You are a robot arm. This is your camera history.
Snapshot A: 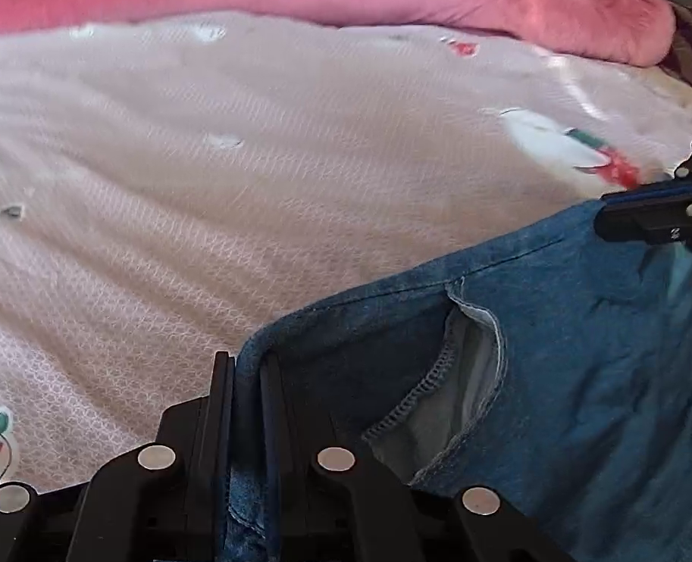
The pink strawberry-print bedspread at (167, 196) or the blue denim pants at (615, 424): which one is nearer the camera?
the blue denim pants
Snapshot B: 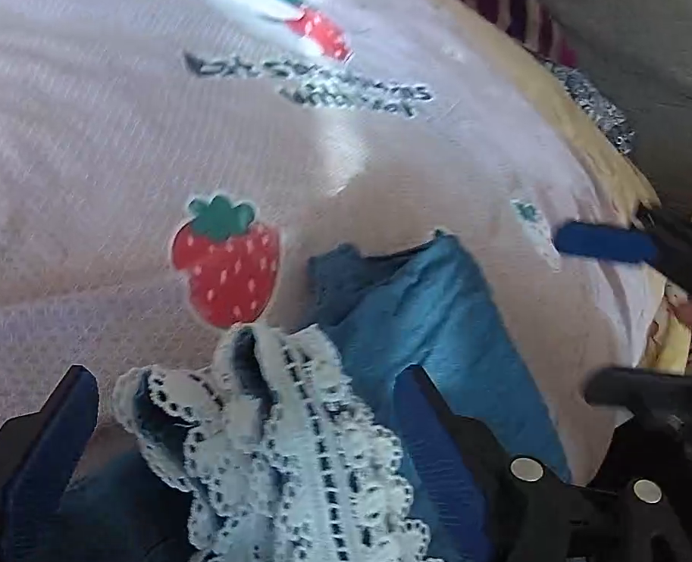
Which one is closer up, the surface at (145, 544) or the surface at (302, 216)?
the surface at (145, 544)
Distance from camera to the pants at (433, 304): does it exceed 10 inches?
no
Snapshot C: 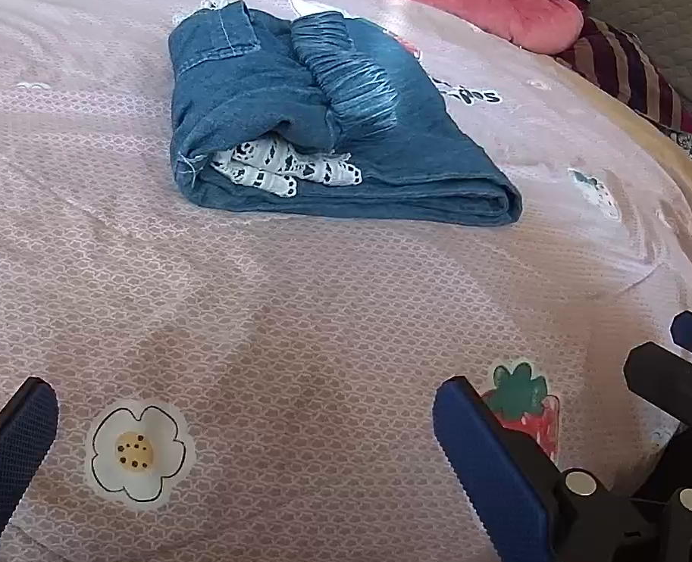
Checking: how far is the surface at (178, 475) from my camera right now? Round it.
5 inches
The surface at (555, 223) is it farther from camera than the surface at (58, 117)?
yes
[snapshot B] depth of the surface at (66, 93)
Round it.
8 inches
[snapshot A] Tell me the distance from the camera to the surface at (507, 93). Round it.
17 inches
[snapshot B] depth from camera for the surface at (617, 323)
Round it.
17 inches
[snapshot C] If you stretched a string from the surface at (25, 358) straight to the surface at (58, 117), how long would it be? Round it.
6 inches
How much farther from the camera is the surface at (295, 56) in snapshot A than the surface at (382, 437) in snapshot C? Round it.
10 inches
